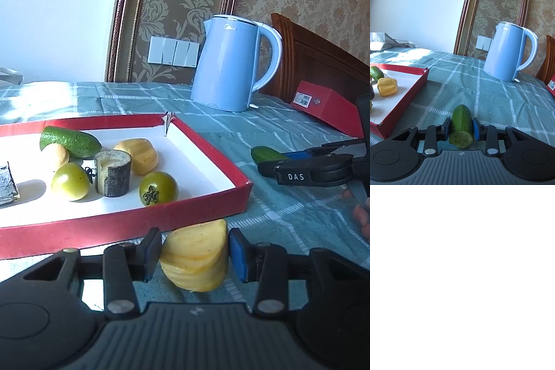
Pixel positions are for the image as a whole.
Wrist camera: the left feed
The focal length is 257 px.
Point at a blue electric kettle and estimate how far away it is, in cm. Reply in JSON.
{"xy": [229, 63], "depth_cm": 56.0}
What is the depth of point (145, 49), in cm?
73.5
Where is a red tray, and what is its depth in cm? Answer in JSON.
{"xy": [84, 230], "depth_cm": 15.9}
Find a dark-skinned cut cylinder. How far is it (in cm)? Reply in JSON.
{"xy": [111, 172], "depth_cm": 21.7}
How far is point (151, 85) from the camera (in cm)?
69.1
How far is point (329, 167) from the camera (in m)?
0.207
